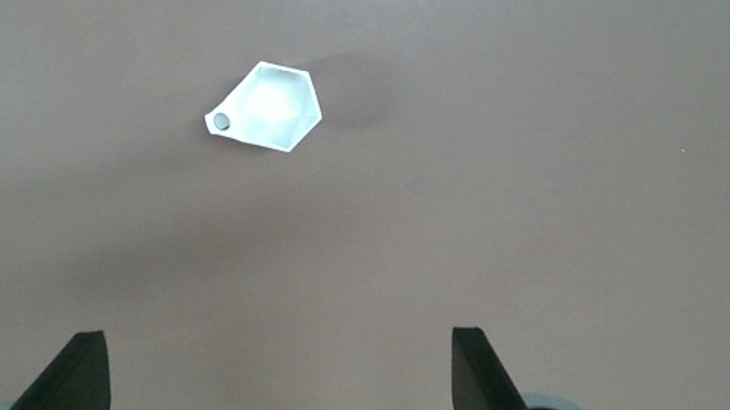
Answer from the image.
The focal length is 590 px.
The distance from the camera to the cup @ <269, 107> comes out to 24.8 in.
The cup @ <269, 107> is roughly 4.1 in across.
